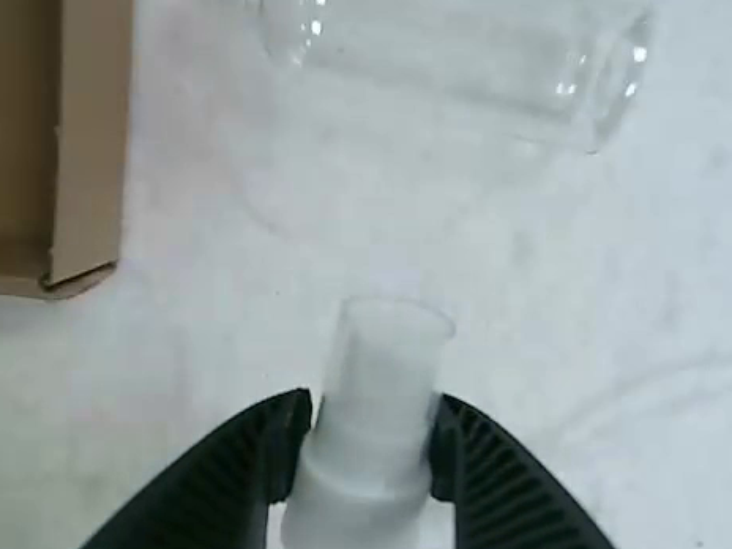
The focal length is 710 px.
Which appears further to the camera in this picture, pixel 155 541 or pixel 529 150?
pixel 529 150

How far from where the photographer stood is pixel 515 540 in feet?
0.30

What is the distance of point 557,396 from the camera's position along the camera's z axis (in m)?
0.23

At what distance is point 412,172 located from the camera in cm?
21.7

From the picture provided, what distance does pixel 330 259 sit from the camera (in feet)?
0.73

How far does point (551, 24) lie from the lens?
0.21 m

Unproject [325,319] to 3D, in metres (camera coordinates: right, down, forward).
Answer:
(-0.013, 0.014, 0.227)

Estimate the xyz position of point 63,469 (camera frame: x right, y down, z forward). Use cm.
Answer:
(-10.1, 6.5, 23.9)

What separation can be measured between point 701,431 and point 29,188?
0.23 meters

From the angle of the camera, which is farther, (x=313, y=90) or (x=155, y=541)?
(x=313, y=90)

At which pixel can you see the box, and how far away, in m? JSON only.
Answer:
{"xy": [87, 90], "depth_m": 0.184}

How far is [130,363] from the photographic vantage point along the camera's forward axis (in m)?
0.23

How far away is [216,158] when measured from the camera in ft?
0.71

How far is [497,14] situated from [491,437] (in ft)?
0.45

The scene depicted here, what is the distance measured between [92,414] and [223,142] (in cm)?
9.9

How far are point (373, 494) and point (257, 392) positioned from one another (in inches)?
4.72

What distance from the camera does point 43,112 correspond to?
0.22 metres

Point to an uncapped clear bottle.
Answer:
(448, 52)

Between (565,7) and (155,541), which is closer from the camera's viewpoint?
(155,541)
